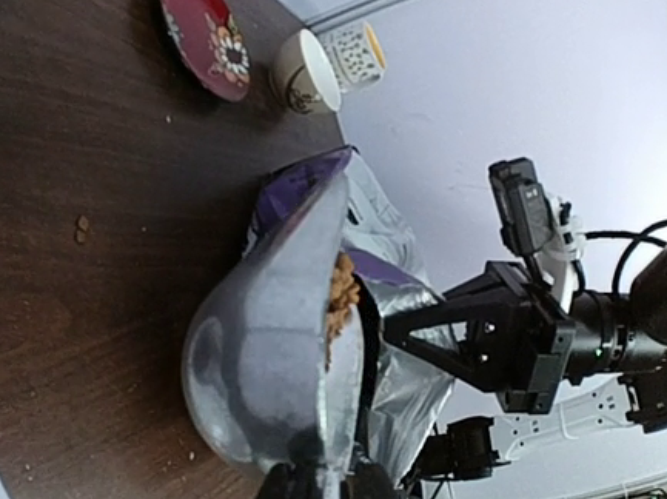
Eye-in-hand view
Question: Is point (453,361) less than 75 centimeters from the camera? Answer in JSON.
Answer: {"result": true}

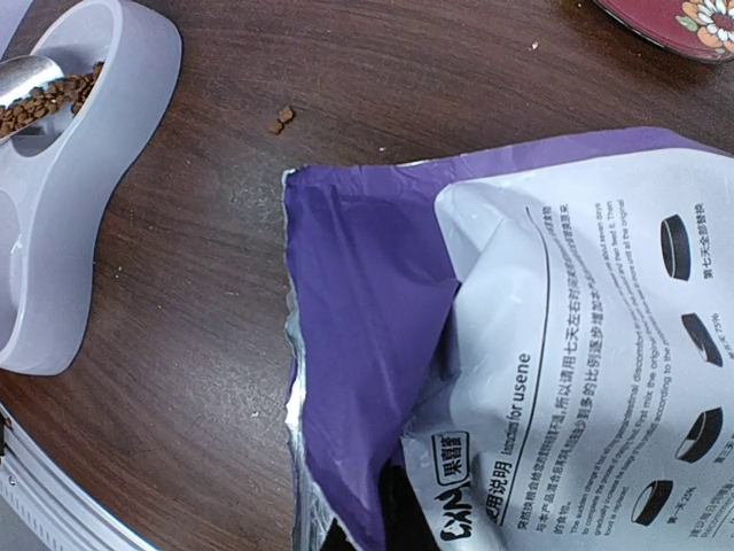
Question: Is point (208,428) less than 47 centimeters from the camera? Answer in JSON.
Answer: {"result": true}

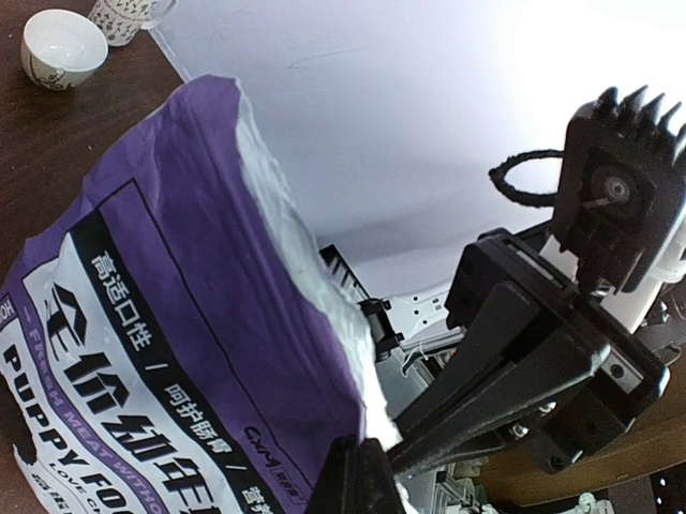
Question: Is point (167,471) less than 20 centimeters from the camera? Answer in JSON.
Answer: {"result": true}

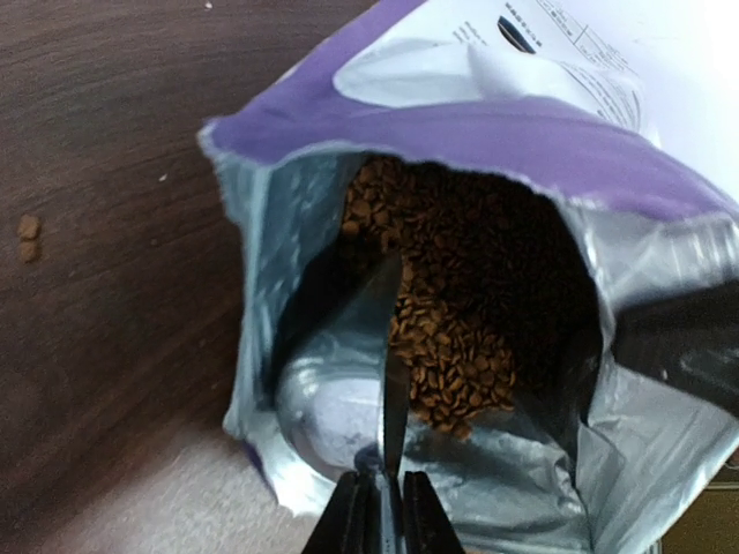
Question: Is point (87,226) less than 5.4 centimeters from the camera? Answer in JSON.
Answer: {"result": false}

